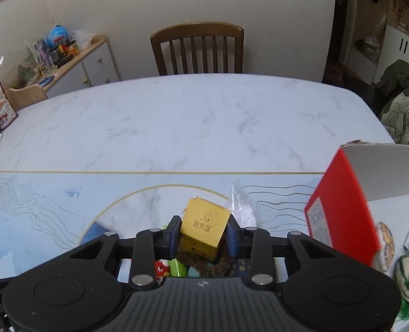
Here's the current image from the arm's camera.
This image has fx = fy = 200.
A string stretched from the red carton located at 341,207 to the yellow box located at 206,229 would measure 5 inches.
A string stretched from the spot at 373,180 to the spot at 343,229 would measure 4 inches.
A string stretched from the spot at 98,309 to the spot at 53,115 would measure 23 inches.
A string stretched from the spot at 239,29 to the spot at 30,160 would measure 37 inches.
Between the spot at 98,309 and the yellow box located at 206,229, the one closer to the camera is the spot at 98,309.
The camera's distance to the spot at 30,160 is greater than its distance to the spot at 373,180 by 6 inches.
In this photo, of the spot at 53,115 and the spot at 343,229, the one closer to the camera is the spot at 343,229.
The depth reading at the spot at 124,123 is 14 inches.
